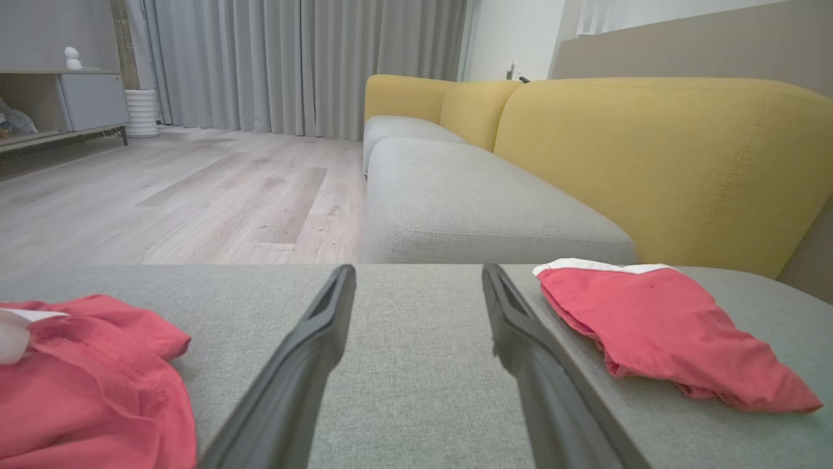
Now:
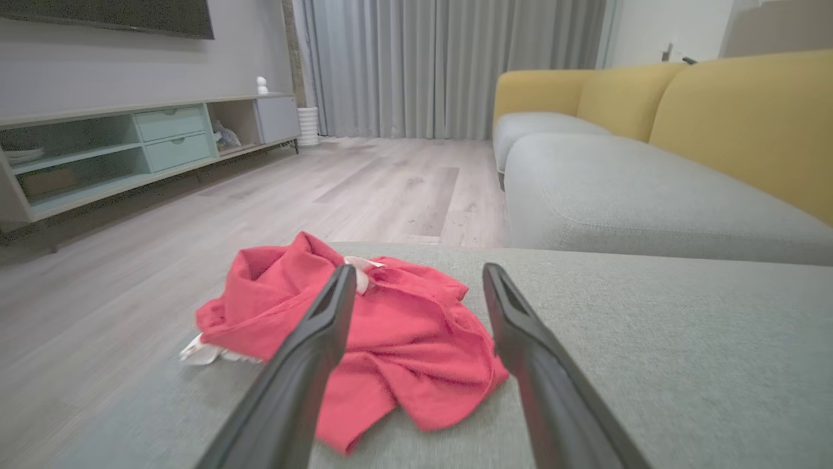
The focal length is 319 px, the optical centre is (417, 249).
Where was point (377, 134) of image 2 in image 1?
[237, 127]
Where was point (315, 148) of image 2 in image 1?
[153, 139]
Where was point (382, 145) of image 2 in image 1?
[242, 139]
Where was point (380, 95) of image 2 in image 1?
[239, 84]
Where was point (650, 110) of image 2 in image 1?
[494, 122]
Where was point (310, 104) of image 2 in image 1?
[145, 86]
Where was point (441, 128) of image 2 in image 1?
[312, 125]
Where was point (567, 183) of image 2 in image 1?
[406, 188]
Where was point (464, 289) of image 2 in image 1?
[184, 340]
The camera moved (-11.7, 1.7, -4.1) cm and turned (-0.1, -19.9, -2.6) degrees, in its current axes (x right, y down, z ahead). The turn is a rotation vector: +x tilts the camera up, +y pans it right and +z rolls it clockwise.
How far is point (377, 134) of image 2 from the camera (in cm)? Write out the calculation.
Same point in image 1: (237, 127)
Lens distortion: small
Corrected for the turn = (237, 127) rotated by (0.1, 19.9, 2.6) degrees = (368, 136)
Parallax in x = 368 - 377 = -9 px, too small to triangulate
Depth ≈ 366.9 cm
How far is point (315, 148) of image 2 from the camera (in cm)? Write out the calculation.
Same point in image 1: (153, 139)
Lens distortion: too large to triangulate
Depth ≈ 304.7 cm
